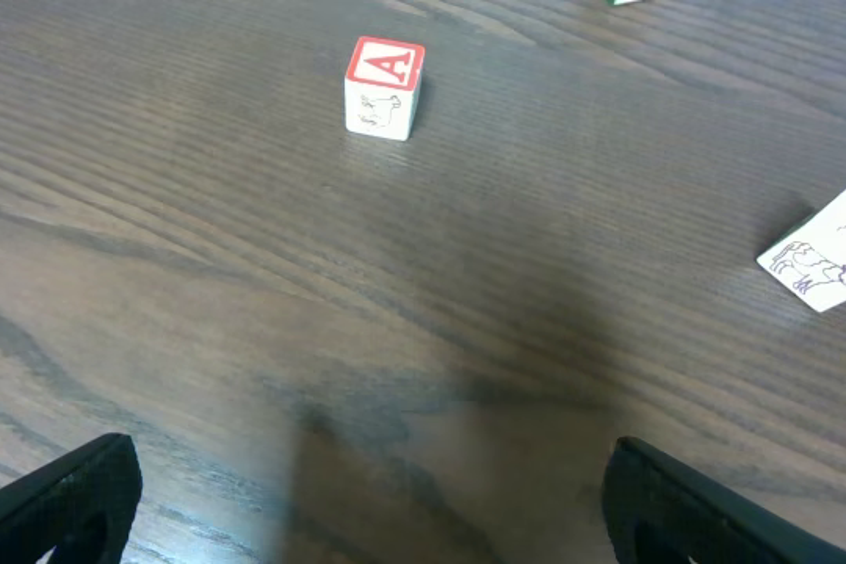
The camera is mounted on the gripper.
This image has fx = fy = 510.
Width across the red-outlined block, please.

30 mm.

